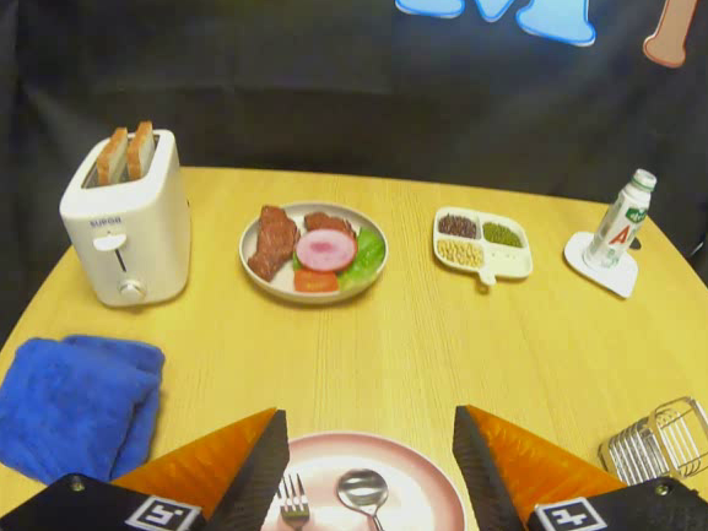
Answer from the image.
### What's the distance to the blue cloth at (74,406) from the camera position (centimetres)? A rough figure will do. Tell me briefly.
Somewhere near 26 cm.

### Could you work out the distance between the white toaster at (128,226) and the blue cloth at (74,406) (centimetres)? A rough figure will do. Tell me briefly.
Looks like 21 cm.

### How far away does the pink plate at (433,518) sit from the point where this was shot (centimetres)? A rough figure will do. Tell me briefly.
28 cm or so.

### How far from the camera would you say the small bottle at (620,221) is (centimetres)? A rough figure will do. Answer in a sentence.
I'd estimate 55 cm.

